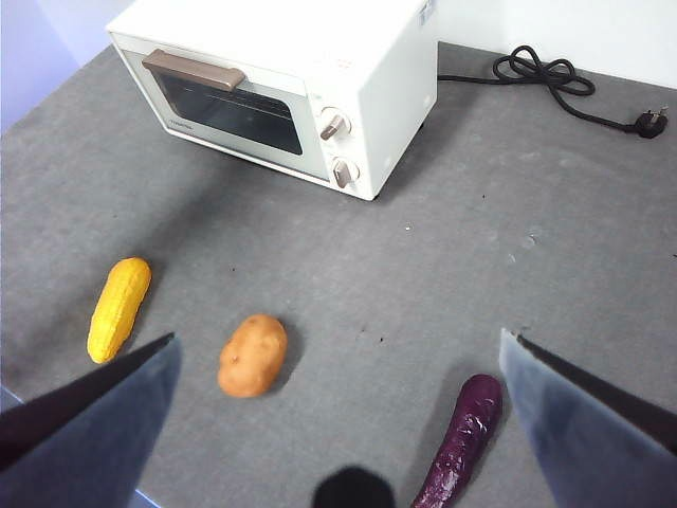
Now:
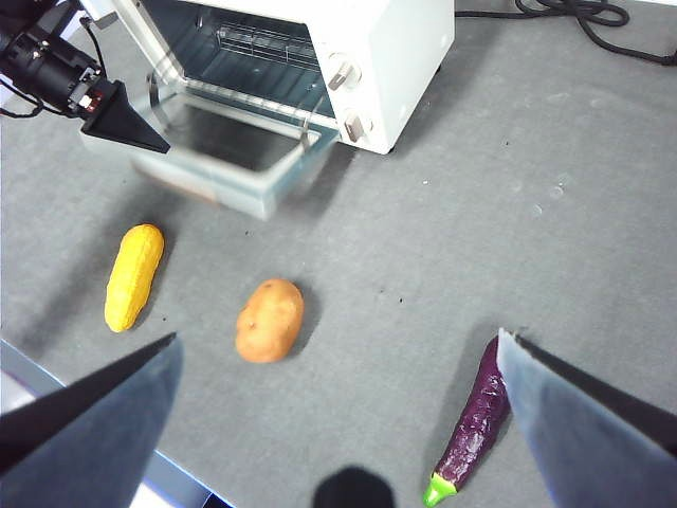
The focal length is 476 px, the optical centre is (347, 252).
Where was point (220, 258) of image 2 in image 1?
[206, 294]
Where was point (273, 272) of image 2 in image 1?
[257, 308]
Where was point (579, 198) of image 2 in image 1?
[549, 249]
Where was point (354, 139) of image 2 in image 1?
[342, 185]
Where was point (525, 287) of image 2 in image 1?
[499, 330]
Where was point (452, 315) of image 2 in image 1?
[430, 356]
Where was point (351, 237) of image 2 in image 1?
[335, 277]
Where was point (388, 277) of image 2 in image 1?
[370, 317]
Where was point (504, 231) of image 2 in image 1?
[480, 277]
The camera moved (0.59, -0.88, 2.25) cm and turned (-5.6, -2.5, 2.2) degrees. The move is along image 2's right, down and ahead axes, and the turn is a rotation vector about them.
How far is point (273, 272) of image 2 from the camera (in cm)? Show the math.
Match in image 1: (257, 308)
Lens distortion: small
With the camera's turn undone = (257, 308) rotated by (5.6, 2.5, -2.2) degrees = (280, 264)
Shift in y = 264 − 272 = -8 px, too small to triangulate
Estimated depth ≈ 56.3 cm
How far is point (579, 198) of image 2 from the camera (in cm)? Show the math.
Match in image 1: (549, 249)
Lens distortion: small
With the camera's turn undone = (549, 249) rotated by (5.6, 2.5, -2.2) degrees = (574, 193)
Shift in x = 574 − 579 = -5 px, too small to triangulate
Estimated depth ≈ 53.0 cm
